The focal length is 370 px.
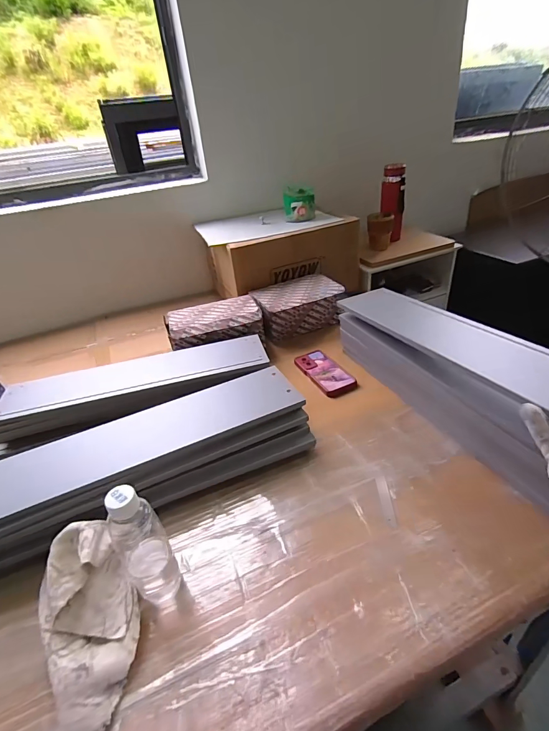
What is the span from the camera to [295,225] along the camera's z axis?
3.860 feet

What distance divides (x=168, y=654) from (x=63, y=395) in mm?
569

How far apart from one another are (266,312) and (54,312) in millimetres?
844

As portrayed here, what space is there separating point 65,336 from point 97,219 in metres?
0.424

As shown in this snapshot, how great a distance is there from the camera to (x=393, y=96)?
1.434m

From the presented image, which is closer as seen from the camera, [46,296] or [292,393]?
[292,393]

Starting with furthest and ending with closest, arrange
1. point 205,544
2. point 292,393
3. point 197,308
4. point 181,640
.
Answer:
point 197,308 > point 292,393 > point 205,544 > point 181,640

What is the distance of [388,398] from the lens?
77.4cm

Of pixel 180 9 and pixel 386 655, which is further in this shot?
pixel 180 9

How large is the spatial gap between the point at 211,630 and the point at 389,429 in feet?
1.430

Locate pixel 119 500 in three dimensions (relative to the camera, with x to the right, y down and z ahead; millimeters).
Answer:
(-168, 146, 402)

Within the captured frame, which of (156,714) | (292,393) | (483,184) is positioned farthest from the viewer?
(483,184)

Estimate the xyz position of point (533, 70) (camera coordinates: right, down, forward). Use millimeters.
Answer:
(1129, -1287, 1617)

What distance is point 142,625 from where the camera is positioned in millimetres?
460

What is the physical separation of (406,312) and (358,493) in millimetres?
412

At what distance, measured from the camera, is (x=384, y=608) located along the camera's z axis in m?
0.456

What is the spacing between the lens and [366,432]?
27.86 inches

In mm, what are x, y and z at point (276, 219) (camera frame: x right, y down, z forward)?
(7, -500, 1266)

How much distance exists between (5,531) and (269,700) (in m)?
0.397

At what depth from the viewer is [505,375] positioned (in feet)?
2.027

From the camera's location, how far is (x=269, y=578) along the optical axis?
504 millimetres

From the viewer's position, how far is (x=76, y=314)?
136.4cm

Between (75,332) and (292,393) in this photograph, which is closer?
(292,393)
